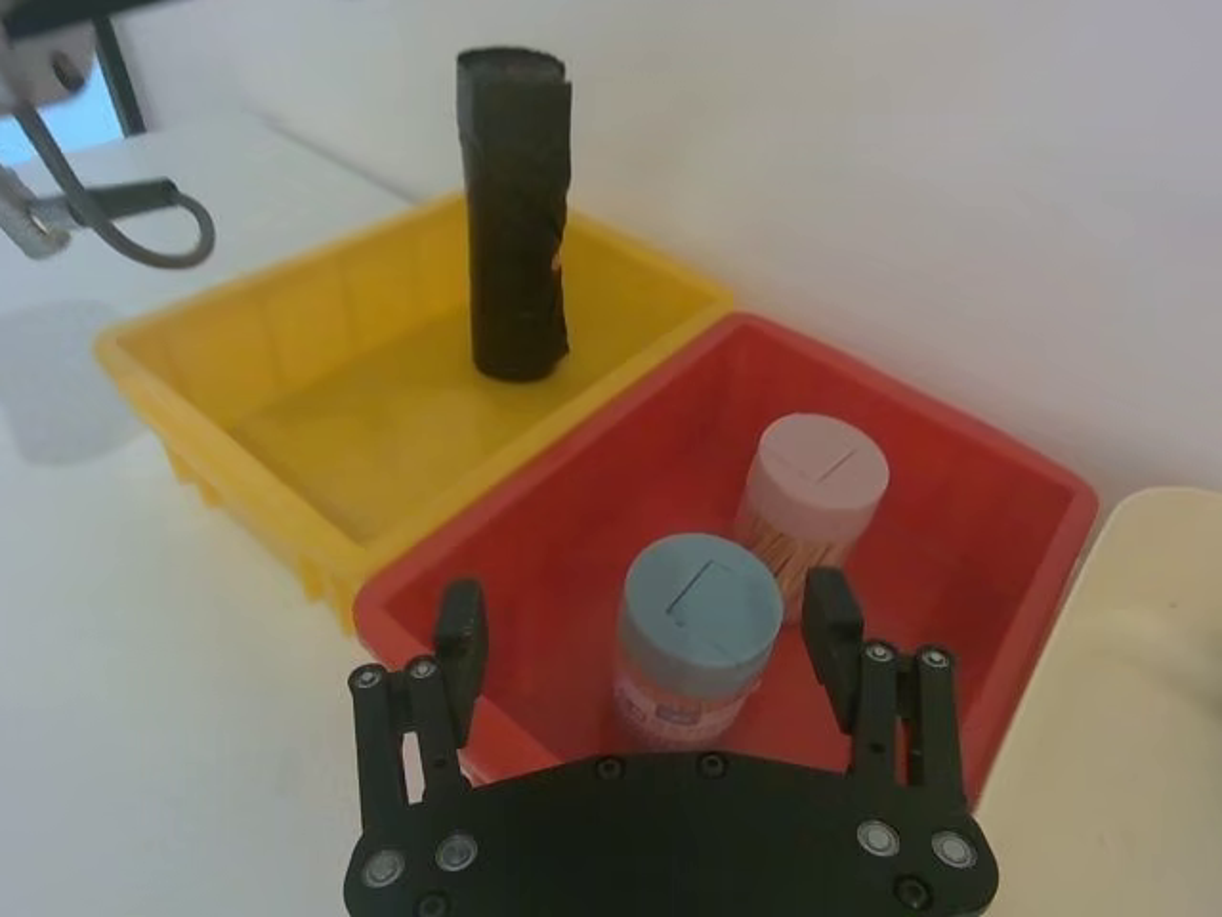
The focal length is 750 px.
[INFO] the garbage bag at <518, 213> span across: 1.8 in
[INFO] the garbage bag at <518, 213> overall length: 6.4 in
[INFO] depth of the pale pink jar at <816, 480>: 10.7 in
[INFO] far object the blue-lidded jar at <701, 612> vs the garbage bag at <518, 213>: The garbage bag
